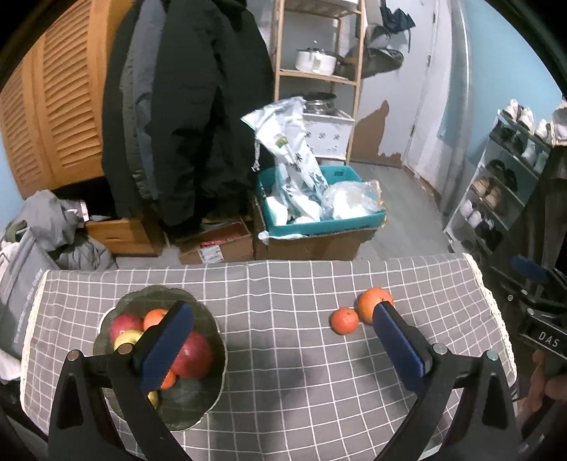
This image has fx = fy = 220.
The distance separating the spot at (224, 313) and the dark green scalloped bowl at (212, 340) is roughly 6 cm.
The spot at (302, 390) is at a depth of 26 cm.
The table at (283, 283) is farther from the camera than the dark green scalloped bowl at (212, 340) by 10 cm.
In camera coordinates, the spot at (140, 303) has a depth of 32 cm.
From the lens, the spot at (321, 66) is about 56 cm away.
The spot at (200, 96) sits 40 cm from the camera.
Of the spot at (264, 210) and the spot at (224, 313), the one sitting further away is the spot at (264, 210).
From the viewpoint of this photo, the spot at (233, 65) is 41 cm away.
